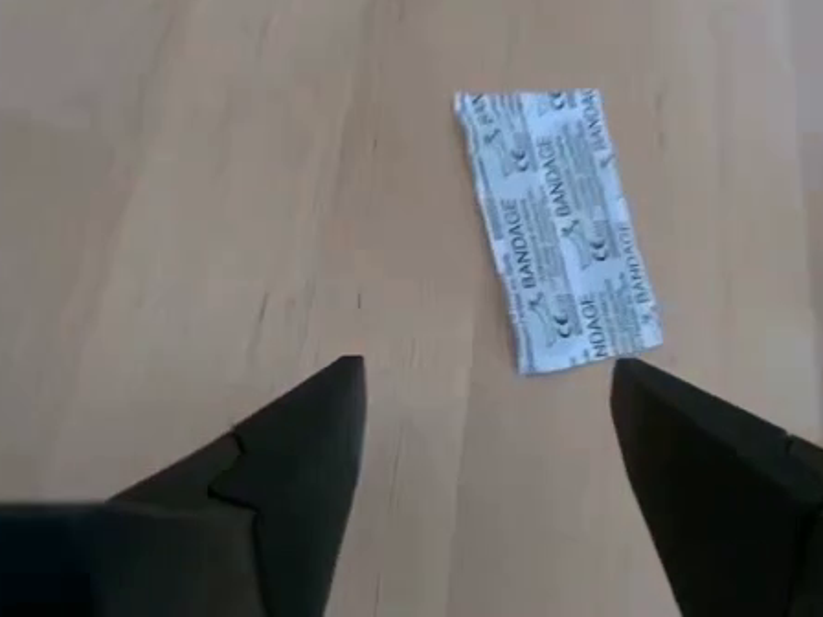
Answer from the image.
> Sanity check: how long is the bandage strip really in centimetres? Round it.
around 9 cm
> How much distance separates the camera from the bandage strip in centimetres? Round it.
around 19 cm
